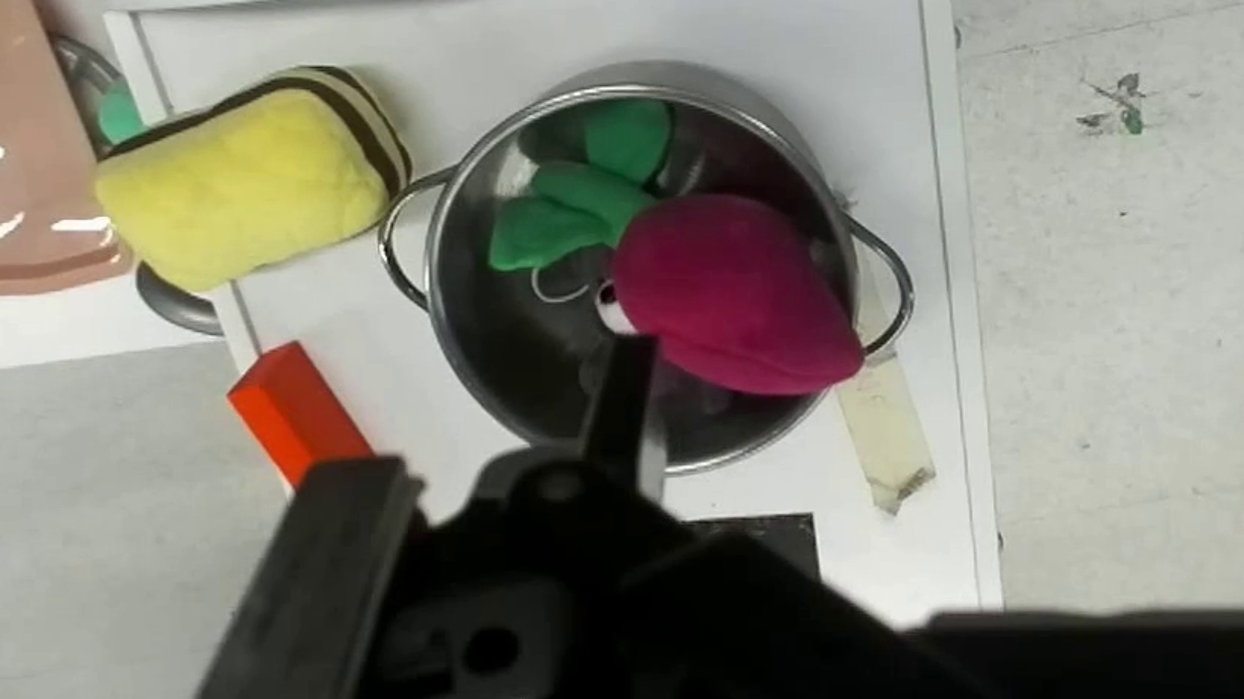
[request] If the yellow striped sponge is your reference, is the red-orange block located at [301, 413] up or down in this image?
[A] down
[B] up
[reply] A
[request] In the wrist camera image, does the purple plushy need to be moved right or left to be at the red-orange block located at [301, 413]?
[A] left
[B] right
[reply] A
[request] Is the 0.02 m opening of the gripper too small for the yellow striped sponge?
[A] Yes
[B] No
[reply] A
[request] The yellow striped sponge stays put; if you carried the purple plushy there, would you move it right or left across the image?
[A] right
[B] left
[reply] B
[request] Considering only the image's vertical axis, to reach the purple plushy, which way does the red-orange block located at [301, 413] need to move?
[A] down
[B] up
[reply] B
